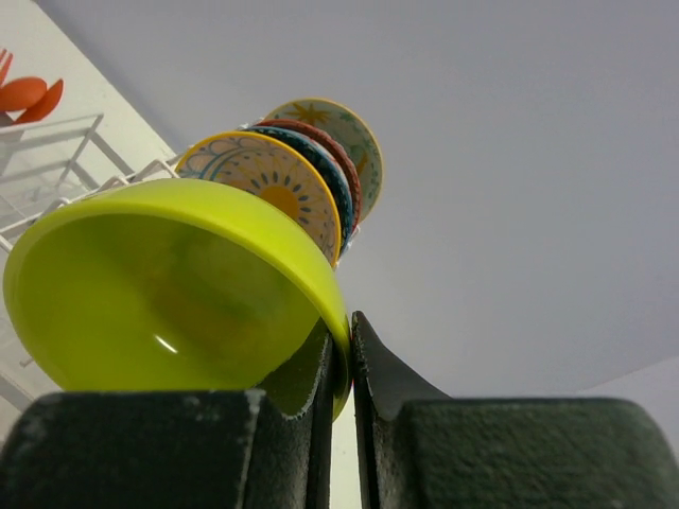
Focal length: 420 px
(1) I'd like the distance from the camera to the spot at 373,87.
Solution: 57.7 centimeters
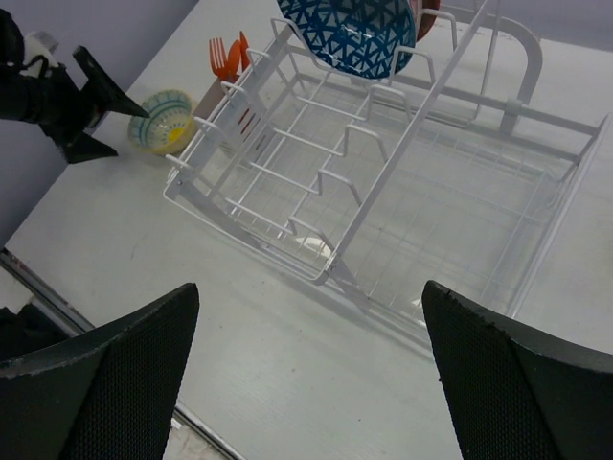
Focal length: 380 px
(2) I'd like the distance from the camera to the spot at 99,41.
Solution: 71.4 centimeters
